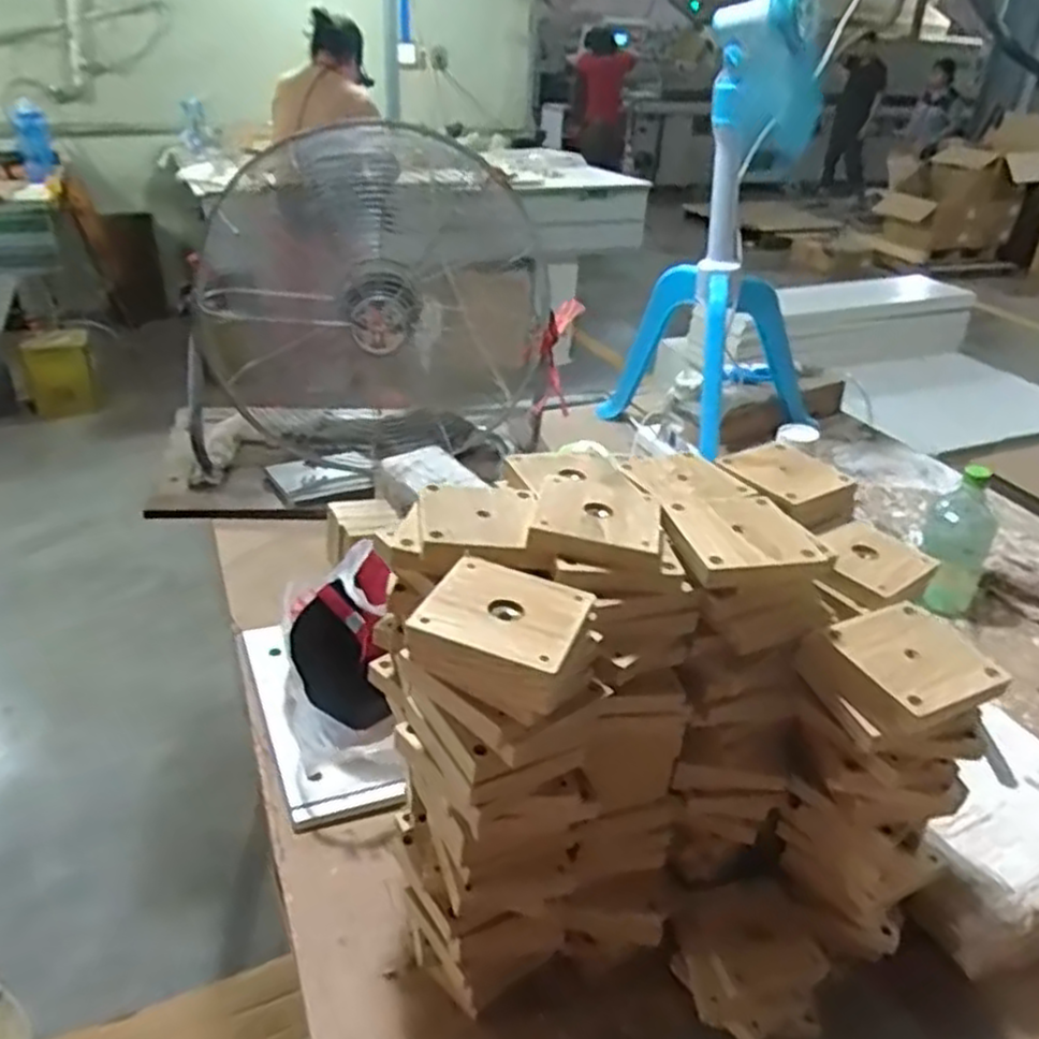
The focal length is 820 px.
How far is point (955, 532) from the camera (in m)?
1.03
